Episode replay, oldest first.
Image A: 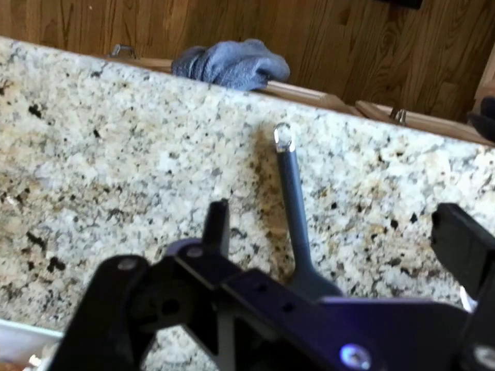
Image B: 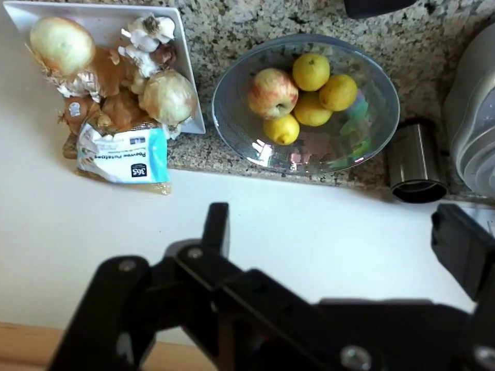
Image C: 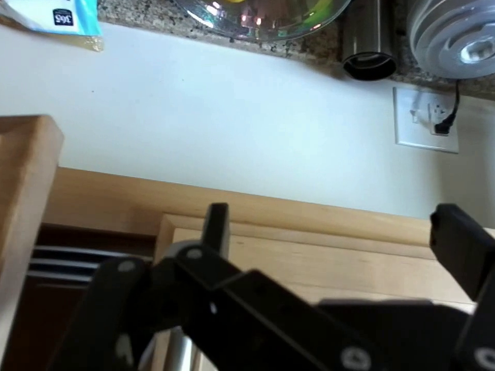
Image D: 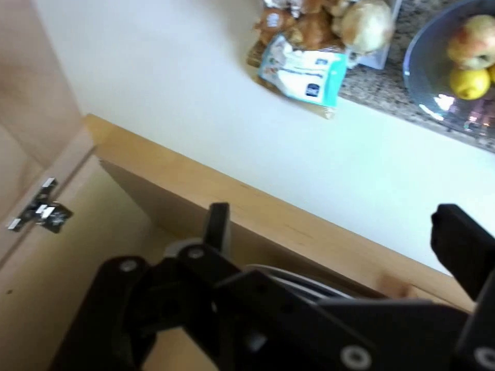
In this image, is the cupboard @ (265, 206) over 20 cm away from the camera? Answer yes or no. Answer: yes
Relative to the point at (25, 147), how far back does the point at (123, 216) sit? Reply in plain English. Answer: 21.9 cm behind.
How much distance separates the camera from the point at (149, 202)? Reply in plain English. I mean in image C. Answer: About 28.0 cm from the camera.
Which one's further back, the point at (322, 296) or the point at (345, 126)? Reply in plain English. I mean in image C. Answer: The point at (345, 126) is the more distant one.
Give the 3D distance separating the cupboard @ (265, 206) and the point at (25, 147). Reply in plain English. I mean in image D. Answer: approx 22.3 cm
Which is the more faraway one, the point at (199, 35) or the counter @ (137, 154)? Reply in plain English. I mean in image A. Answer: I'd go with the point at (199, 35).
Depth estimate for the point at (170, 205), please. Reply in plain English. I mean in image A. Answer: 47.4 cm from the camera.
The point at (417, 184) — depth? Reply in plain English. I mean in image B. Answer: The camera is 68.4 cm from the point at (417, 184).
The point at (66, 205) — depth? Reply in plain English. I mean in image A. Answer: 49.2 cm or so.
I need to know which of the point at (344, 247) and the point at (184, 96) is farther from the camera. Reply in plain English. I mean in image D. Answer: My answer is the point at (184, 96).
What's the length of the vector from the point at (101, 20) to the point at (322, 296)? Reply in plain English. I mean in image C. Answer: I get 64.0 cm.
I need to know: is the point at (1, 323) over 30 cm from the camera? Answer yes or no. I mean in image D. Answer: yes
